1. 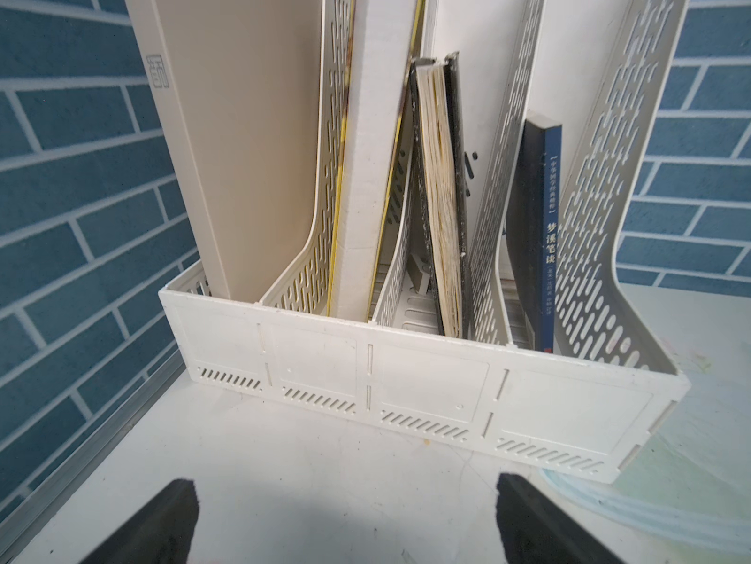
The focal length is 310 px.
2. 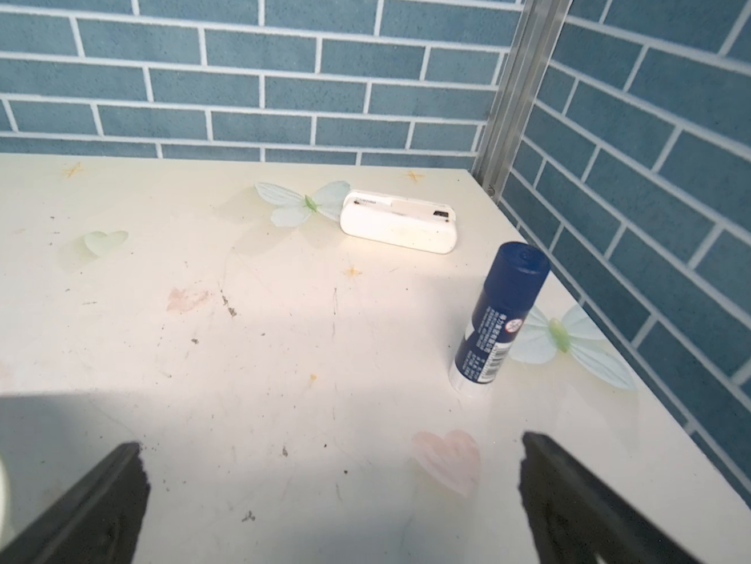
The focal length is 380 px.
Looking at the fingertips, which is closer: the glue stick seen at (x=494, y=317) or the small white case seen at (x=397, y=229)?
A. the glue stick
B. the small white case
A. the glue stick
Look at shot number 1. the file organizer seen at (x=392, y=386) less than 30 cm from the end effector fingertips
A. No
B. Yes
B. Yes
